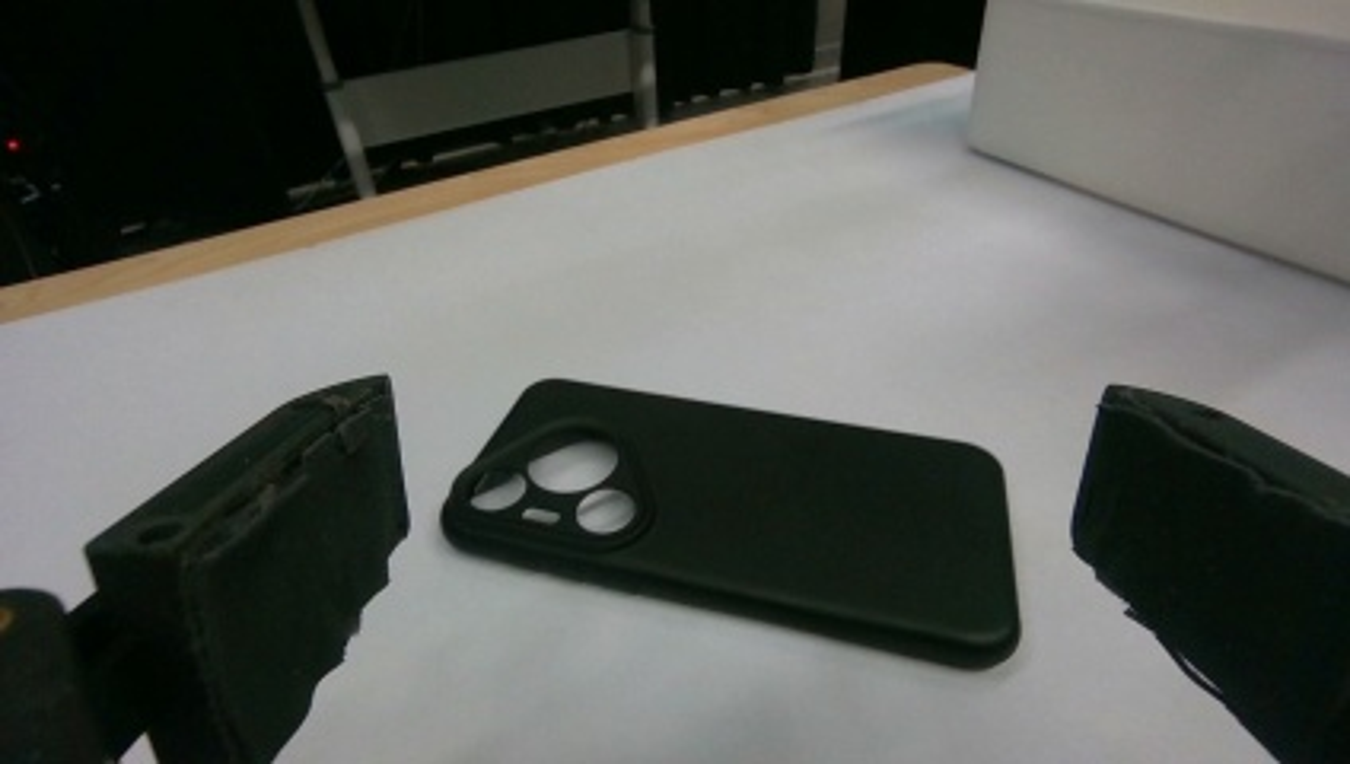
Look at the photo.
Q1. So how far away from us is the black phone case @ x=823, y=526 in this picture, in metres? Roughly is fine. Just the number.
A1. 0.20

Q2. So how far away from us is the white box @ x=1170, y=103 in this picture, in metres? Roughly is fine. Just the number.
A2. 0.33

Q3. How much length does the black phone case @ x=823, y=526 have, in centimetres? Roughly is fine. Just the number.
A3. 16

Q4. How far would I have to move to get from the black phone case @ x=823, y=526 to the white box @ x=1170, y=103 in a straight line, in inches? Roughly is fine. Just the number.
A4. 12

